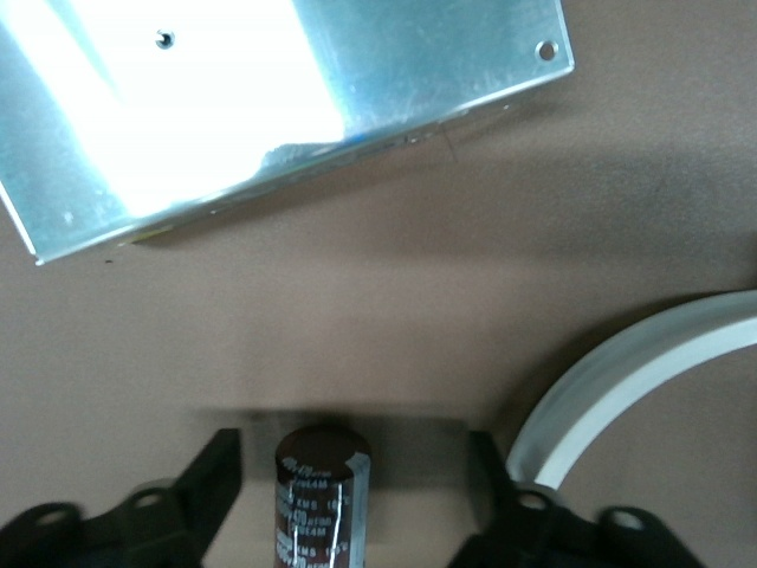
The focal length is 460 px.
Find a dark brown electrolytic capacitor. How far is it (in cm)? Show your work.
Location: (322, 496)
Opposite edges: (276, 495), (367, 497)
Size in pixels = sqrt((367 - 276)^2 + (497 - 495)^2) = 91 px
Physical size ≈ 2.7 cm
Depth = focal length * physical size / size in pixels = 460 * 2.7 / 91 = 13.6 cm
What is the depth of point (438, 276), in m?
0.144
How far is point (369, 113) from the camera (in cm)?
9.6
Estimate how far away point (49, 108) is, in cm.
9.8
